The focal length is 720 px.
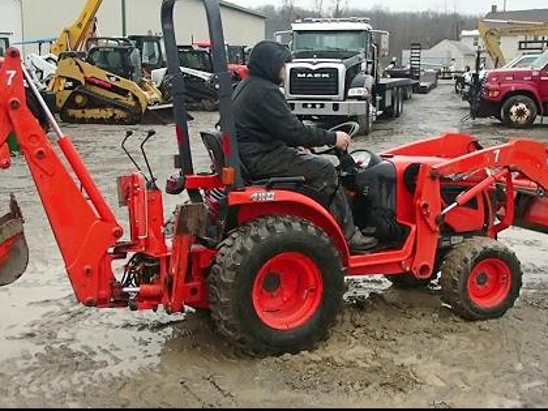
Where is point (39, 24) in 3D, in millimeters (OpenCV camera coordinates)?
(-9053, -7006, 27209)

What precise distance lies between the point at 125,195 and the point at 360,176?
160 cm

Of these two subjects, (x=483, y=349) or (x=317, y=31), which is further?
(x=317, y=31)

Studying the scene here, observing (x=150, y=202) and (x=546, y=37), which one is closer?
(x=150, y=202)

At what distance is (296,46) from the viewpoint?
16.1 meters

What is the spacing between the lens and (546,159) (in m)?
5.04

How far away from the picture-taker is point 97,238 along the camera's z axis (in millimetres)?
3999

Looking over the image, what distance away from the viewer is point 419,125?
18154mm

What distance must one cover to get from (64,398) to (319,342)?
1.51 meters

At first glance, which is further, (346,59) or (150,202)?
(346,59)

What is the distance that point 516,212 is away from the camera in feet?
18.1

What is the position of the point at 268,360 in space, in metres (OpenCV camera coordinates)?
(-0.03, 0.89, 4.17)

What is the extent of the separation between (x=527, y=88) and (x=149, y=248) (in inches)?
606

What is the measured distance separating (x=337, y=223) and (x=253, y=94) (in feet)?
3.27

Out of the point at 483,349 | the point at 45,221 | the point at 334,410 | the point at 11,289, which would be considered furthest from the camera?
the point at 45,221

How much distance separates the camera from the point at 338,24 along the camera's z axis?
53.3ft

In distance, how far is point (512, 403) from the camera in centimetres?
375

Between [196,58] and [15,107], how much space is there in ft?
61.9

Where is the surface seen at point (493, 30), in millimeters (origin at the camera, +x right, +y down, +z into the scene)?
(7861, -6253, 25472)

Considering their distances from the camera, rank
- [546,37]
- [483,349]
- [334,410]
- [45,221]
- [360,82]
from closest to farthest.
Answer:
[334,410]
[483,349]
[45,221]
[360,82]
[546,37]

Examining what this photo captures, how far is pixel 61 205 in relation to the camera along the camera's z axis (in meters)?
3.98

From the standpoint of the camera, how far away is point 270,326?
13.6 feet

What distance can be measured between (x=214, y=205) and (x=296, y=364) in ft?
3.53
